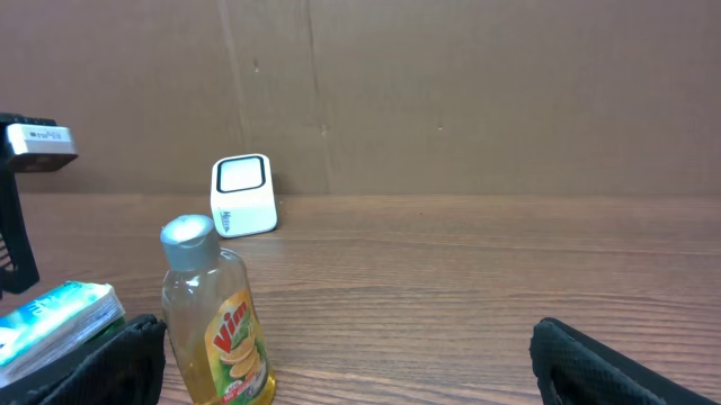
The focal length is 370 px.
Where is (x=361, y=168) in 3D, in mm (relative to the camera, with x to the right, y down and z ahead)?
(7, -57, 634)

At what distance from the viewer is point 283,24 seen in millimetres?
557

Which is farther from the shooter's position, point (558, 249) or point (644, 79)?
point (644, 79)

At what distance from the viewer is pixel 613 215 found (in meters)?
0.514

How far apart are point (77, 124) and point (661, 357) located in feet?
3.104

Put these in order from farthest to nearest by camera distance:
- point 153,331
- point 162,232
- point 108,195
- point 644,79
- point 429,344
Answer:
point 108,195, point 644,79, point 429,344, point 162,232, point 153,331

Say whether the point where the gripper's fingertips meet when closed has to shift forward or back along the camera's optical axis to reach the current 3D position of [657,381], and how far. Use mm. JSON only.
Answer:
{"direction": "back", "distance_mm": 32}

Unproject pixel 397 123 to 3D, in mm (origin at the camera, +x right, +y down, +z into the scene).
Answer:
(64, -126, 589)

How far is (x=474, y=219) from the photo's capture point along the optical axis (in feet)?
1.754

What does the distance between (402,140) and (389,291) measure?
0.931ft

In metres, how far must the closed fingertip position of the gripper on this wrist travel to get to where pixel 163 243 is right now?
0.172

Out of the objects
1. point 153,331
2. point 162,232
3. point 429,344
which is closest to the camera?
point 153,331

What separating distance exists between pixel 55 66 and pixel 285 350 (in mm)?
707

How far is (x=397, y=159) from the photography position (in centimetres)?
61.4

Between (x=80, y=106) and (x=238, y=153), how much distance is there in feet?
1.074

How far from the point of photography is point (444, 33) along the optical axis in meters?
0.521

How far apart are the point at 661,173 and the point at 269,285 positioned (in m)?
0.589

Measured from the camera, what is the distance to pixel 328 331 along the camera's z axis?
1.166ft

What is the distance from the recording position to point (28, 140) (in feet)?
0.856

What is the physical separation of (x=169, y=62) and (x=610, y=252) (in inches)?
28.18

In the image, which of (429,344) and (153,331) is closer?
(153,331)

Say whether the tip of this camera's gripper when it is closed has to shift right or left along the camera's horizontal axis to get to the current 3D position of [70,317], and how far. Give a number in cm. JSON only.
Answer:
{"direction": "left", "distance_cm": 19.6}

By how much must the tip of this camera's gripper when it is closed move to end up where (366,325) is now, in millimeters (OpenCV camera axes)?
(9, 87, 263)

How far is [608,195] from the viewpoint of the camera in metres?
0.572

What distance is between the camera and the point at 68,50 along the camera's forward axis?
2.128 ft

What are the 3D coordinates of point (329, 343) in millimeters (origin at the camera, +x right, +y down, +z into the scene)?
(-26, 133, 340)

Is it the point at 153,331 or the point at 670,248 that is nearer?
the point at 153,331
